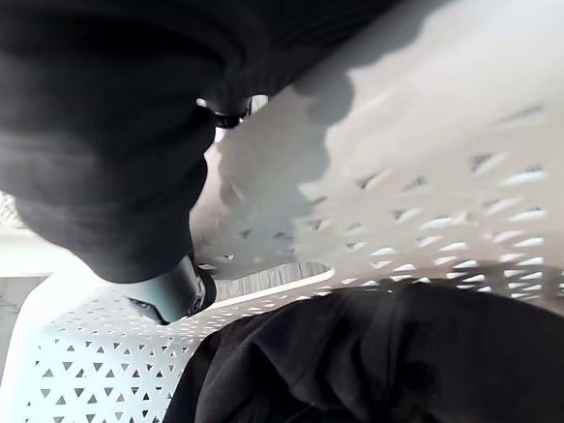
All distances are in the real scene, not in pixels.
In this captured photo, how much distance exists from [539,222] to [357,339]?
0.236 feet

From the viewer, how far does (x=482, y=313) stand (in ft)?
0.352

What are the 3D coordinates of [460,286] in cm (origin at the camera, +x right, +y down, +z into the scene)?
(7.3, 3.1, 12.2)

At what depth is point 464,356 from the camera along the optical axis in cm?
9.9

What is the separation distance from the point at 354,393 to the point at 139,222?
9.8 cm

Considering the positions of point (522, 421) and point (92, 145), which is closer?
point (92, 145)

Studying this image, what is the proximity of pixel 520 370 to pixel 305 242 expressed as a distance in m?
0.078

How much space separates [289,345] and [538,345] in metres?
0.087

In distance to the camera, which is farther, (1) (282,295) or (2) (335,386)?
(1) (282,295)

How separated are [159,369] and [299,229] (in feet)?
0.660

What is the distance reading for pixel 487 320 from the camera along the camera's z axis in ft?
0.344

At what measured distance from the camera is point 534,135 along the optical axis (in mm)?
58

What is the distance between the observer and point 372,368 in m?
0.109

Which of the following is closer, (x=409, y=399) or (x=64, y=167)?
(x=64, y=167)

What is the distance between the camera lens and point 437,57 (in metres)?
0.048

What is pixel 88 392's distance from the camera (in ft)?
0.599

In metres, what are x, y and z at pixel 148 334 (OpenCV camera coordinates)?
(-0.099, 0.091, 0.207)

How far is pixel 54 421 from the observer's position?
0.167 metres

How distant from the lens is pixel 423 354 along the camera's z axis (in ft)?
0.345

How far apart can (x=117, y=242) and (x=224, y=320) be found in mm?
132

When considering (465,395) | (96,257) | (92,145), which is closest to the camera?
(92,145)

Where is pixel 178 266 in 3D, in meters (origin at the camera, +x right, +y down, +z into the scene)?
(-0.029, 0.015, 0.079)

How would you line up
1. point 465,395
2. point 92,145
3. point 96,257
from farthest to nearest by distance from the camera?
point 465,395, point 96,257, point 92,145
